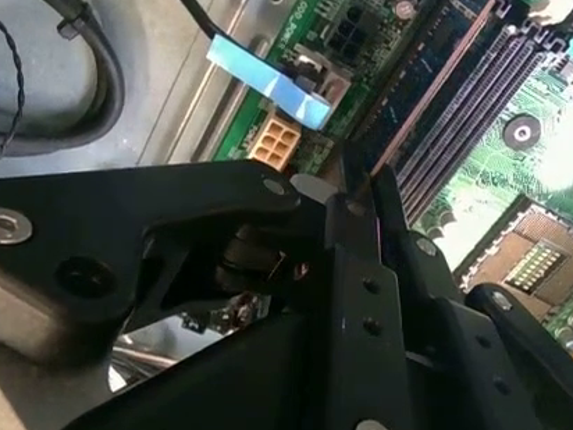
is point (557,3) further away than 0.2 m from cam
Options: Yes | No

No

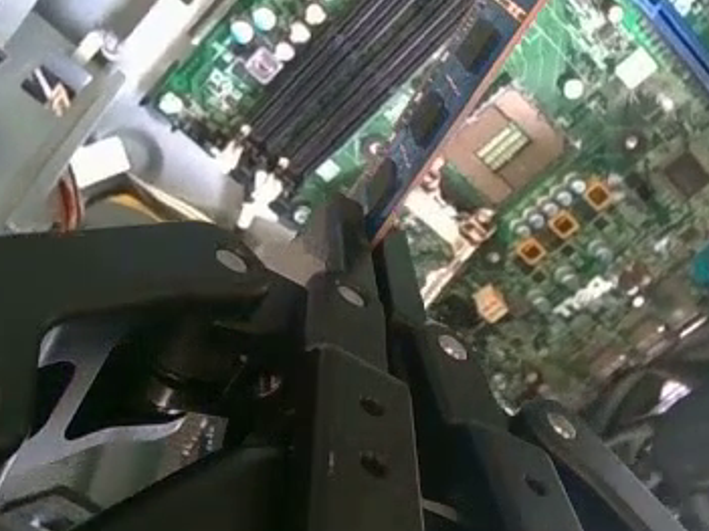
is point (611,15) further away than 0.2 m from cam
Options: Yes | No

Yes

